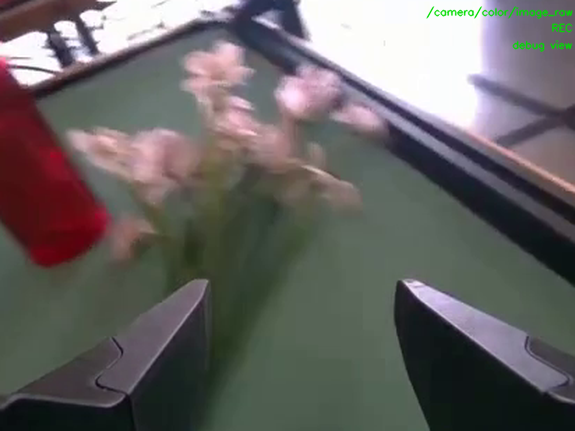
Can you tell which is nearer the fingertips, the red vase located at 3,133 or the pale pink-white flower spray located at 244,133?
pale pink-white flower spray
